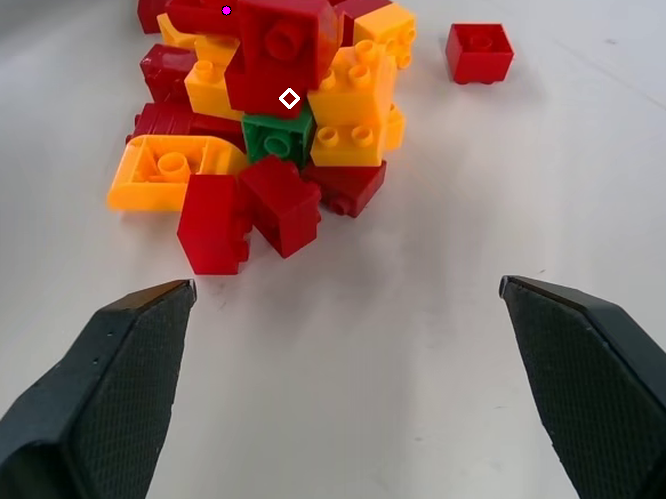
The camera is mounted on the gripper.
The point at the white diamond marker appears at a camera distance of 0.17 metres.
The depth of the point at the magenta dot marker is 0.17 metres.
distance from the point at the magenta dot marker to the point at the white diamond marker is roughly 0.04 metres
